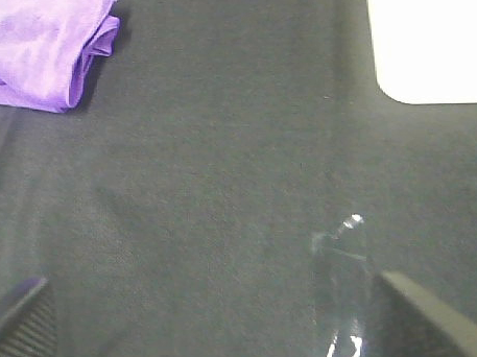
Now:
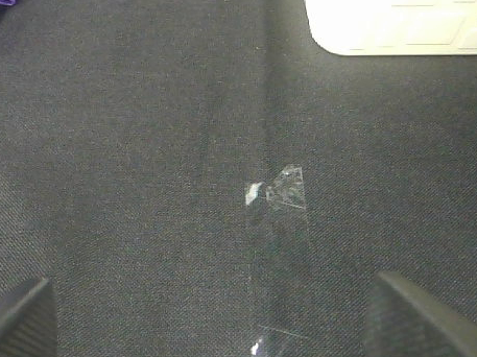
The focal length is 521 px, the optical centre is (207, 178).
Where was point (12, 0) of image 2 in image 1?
[108, 52]
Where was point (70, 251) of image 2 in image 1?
[168, 291]
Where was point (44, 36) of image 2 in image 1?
[137, 86]
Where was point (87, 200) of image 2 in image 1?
[179, 246]
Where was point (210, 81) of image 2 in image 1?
[282, 131]
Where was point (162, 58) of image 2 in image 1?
[239, 108]
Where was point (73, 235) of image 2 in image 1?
[170, 277]
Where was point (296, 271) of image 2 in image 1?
[355, 317]
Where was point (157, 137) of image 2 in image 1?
[236, 187]
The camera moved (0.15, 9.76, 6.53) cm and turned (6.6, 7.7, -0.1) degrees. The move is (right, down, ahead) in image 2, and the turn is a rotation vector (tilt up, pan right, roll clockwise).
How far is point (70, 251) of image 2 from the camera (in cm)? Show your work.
In image 1: (168, 291)
Lens distortion: small
Corrected for the turn = (168, 291) rotated by (-6.6, -7.7, 0.1) degrees = (94, 359)
Parallax in y = 359 − 251 = 108 px
Pixels from centre = 359 − 178 = 181 px
Depth = (focal length × move down − pixels from centre × move ahead) ÷ parallax = (521 × 9.76 − 181 × 6.53) ÷ 108 = (5084.96 − 1181.93) ÷ 108 = 3903.03 ÷ 108 = 36.1 cm
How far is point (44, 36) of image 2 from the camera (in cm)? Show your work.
In image 1: (137, 86)
Lens distortion: small
Corrected for the turn = (137, 86) rotated by (-6.6, -7.7, 0.1) degrees = (65, 145)
Parallax in y = 145 − 36 = 109 px
Pixels from centre = 145 − 178 = -33 px
Depth = (focal length × move down − pixels from centre × move ahead) ÷ parallax = (521 × 9.76 − (-33) × 6.53) ÷ 109 = (5084.96 − (-215.49)) ÷ 109 = 5300.45 ÷ 109 = 48.6 cm
